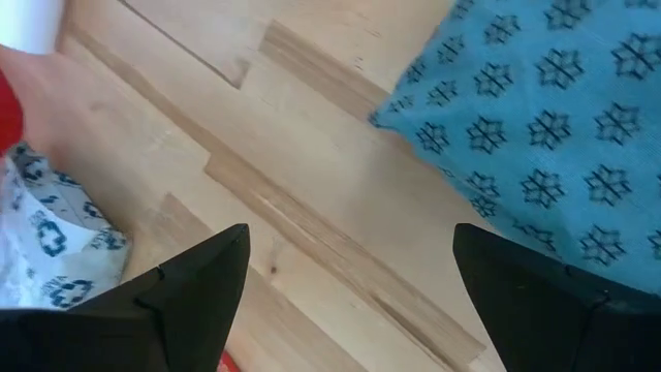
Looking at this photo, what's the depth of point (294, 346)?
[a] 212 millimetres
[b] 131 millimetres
[a]
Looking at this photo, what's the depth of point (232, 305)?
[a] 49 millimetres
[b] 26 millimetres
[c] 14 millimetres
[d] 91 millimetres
[d]
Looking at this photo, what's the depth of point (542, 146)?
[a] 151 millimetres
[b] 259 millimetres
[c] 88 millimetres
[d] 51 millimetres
[c]
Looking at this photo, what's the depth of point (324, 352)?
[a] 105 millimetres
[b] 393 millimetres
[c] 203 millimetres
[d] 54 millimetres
[c]
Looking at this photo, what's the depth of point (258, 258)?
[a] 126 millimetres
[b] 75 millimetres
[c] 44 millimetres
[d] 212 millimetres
[d]
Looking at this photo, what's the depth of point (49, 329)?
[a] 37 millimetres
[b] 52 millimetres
[a]
